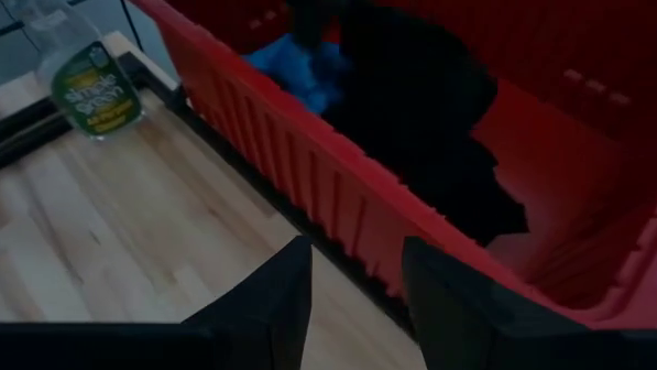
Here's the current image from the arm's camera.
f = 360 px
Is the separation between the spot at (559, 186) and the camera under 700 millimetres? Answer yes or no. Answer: Yes
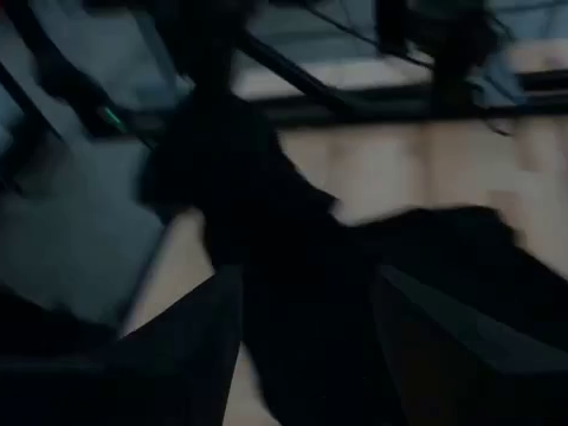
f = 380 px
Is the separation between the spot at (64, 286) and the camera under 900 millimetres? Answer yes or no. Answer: No
